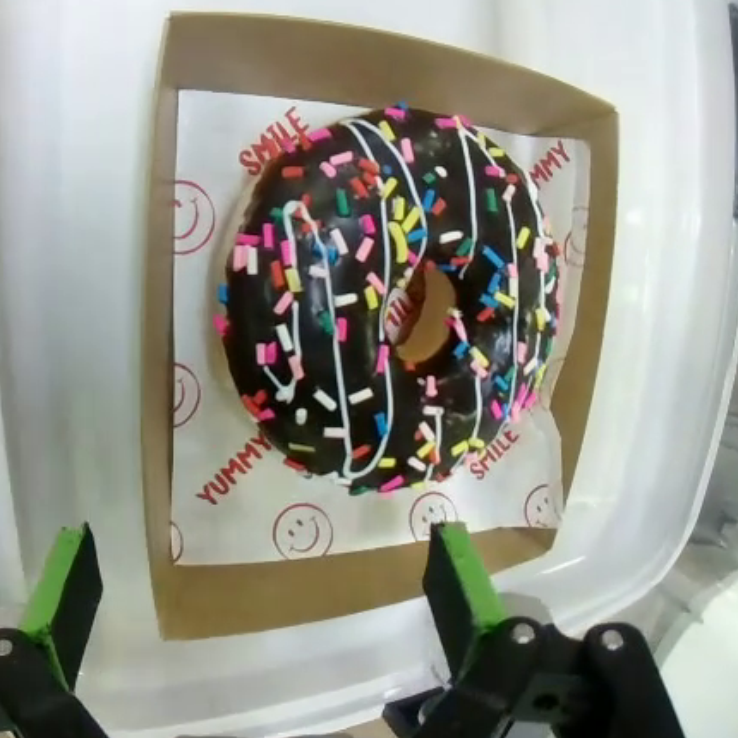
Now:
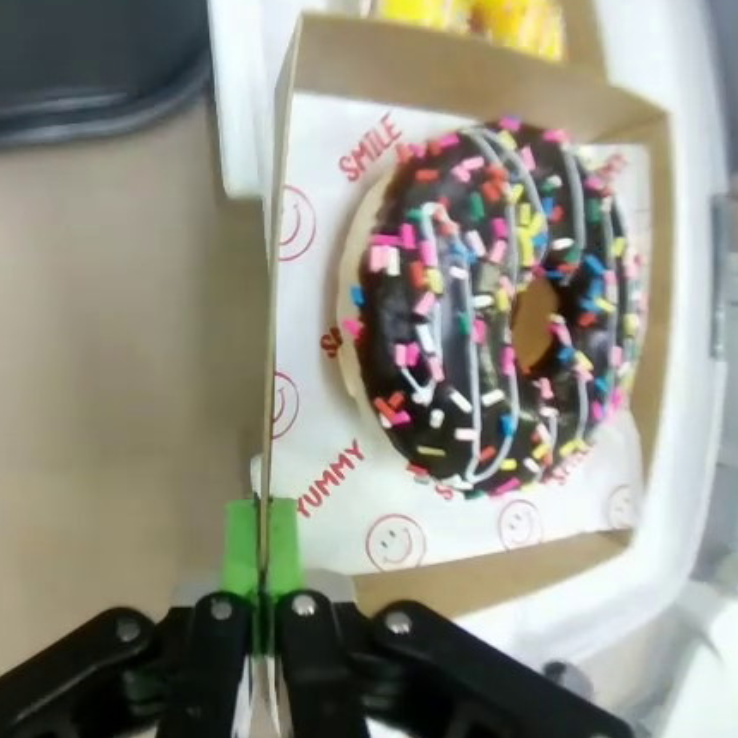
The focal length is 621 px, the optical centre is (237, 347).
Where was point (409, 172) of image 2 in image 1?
moved
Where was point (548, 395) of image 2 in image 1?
moved
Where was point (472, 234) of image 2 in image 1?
moved
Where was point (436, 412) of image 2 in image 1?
moved
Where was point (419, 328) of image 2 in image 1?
moved
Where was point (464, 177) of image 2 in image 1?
moved
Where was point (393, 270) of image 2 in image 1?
moved
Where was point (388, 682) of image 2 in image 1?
on the gripper
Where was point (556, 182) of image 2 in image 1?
moved
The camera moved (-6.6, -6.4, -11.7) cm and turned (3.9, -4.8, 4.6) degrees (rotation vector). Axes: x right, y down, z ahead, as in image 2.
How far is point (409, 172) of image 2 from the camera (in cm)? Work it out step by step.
Same point in image 1: it moved, so can't triangulate
Depth ≈ 11.6 cm
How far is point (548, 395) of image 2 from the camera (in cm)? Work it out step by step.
Same point in image 1: it moved, so can't triangulate
Depth ≈ 12.6 cm
